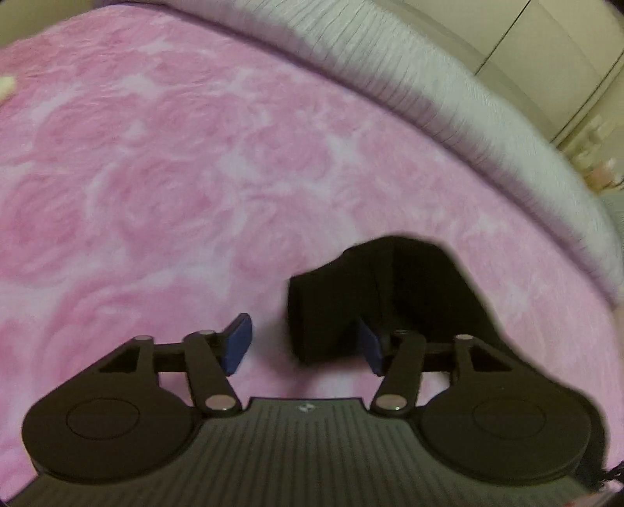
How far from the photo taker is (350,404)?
6.4cm

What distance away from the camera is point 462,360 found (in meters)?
0.079

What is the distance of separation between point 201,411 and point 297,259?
19.5 centimetres

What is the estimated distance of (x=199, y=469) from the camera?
1.64 inches

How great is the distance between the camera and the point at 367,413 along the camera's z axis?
0.198ft

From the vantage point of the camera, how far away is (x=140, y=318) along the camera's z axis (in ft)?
0.576

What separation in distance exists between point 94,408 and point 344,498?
2.33 inches

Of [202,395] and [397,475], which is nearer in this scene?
[397,475]

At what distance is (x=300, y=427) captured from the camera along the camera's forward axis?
5.6 cm

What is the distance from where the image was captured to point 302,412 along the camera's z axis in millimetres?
61

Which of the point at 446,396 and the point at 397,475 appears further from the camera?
the point at 446,396

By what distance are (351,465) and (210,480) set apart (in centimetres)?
2.6

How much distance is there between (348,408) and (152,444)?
44 millimetres

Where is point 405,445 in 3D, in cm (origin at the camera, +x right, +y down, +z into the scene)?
(2.1, 3.8, 4.9)

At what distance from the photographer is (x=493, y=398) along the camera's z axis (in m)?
0.057

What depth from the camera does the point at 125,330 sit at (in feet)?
0.547

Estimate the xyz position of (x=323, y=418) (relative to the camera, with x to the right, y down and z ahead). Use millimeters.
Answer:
(4, 36, 59)

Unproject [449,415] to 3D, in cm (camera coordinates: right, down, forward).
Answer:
(3.4, 3.6, 5.5)

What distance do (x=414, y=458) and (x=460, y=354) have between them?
48 mm

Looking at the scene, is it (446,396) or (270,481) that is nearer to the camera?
(270,481)

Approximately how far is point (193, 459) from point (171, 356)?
0.166 feet
